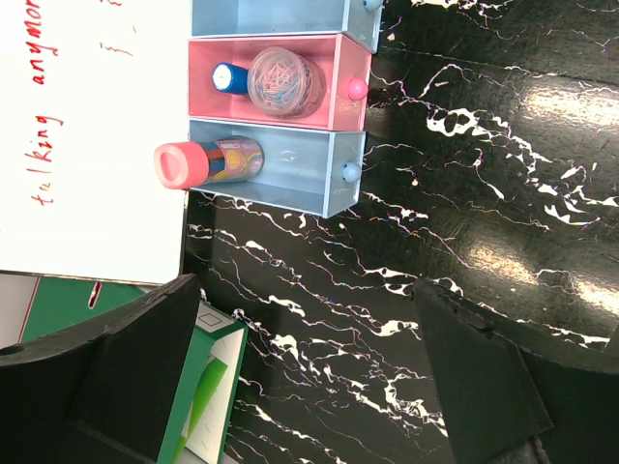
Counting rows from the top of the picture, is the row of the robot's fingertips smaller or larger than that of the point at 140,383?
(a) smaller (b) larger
a
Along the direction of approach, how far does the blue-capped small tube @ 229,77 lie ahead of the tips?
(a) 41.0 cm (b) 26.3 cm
b
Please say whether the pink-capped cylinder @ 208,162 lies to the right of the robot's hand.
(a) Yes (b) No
b
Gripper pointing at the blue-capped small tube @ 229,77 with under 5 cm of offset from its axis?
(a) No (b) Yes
a
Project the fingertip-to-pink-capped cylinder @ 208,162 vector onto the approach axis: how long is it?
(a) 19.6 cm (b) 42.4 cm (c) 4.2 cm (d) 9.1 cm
a
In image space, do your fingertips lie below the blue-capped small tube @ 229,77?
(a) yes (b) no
a
